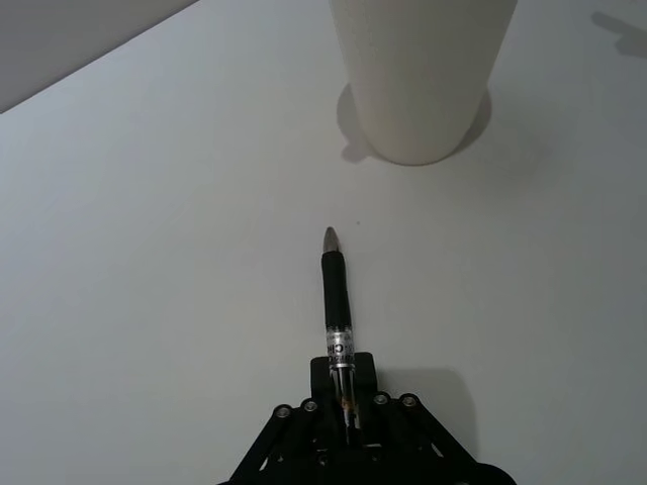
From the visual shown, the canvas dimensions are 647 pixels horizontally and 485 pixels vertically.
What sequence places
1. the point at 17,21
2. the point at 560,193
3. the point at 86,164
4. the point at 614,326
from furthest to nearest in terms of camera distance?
the point at 17,21 → the point at 86,164 → the point at 560,193 → the point at 614,326

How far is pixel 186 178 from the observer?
22.4cm

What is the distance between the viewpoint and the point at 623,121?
0.22m

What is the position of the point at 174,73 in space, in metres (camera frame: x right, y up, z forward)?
(-0.105, 0.113, 0.274)

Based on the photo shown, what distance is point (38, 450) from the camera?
162 millimetres

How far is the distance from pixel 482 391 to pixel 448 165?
114mm

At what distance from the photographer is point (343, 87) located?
24.9 cm

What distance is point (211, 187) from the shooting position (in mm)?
219

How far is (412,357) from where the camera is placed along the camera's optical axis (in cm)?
17.2

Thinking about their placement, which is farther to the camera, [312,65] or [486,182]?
[312,65]

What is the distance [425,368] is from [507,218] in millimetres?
86

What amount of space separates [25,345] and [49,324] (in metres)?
0.01

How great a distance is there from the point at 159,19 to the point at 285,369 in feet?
0.98

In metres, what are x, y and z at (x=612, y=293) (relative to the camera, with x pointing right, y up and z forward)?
(0.132, -0.026, 0.181)

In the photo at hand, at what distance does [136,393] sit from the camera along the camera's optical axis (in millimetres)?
170

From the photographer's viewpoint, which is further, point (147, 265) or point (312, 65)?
point (312, 65)

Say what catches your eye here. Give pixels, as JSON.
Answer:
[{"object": "black pen", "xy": [334, 297]}, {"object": "pen holder", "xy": [420, 91]}]

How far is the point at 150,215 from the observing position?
0.697ft
